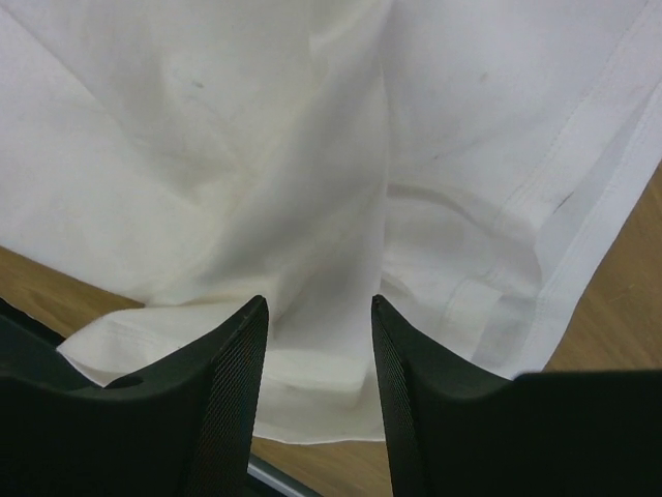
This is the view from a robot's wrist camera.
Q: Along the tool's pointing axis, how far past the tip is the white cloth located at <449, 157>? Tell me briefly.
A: 4.8 centimeters or so.
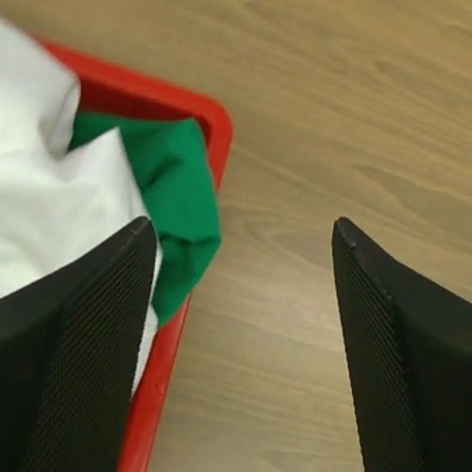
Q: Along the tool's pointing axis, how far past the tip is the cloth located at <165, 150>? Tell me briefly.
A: 9.8 centimeters or so.
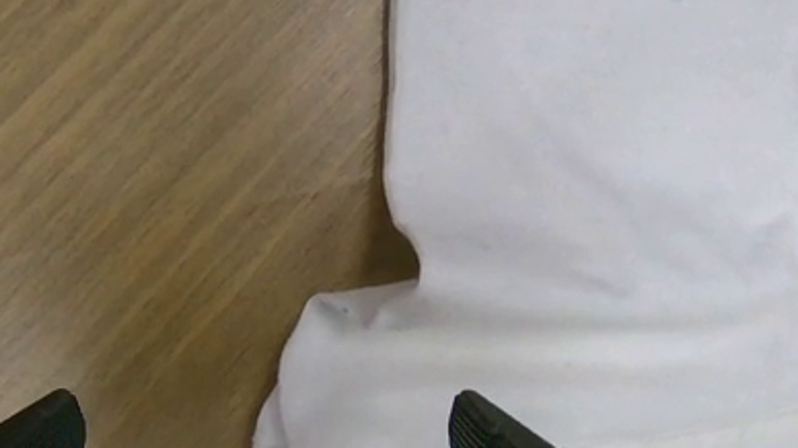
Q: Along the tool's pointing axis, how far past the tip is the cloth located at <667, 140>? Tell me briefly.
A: 8.4 centimeters or so.
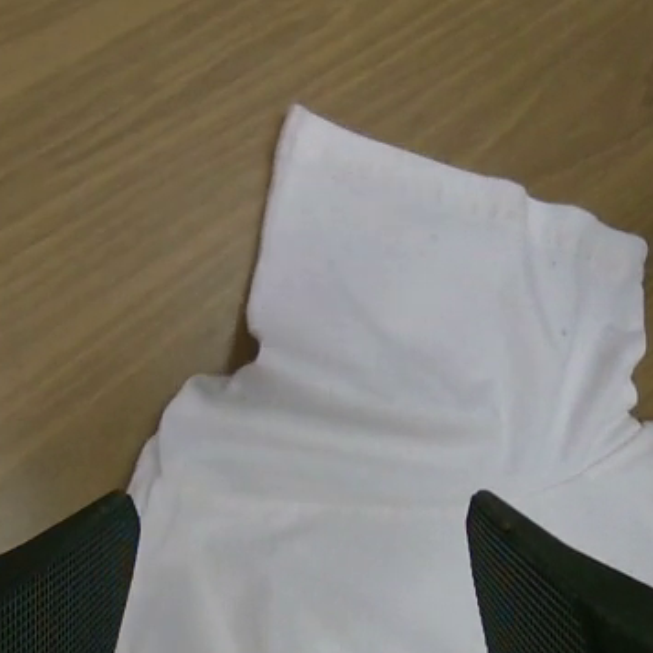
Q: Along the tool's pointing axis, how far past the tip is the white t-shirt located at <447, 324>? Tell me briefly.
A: 14.7 centimeters or so.
